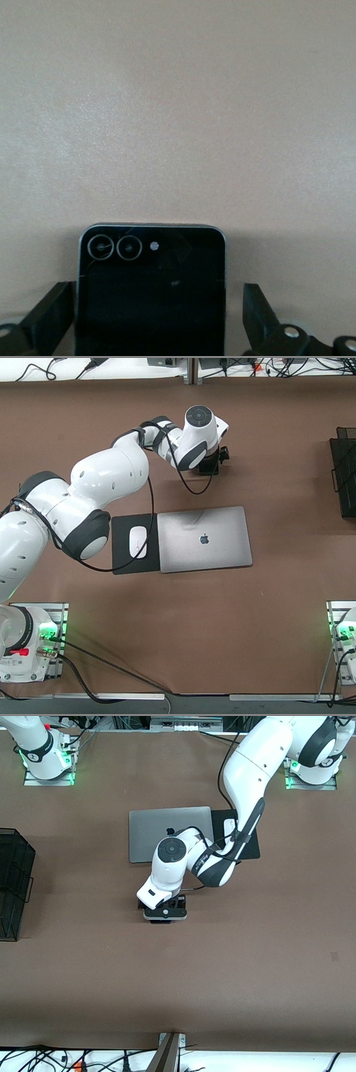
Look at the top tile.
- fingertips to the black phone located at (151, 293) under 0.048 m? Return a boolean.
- True
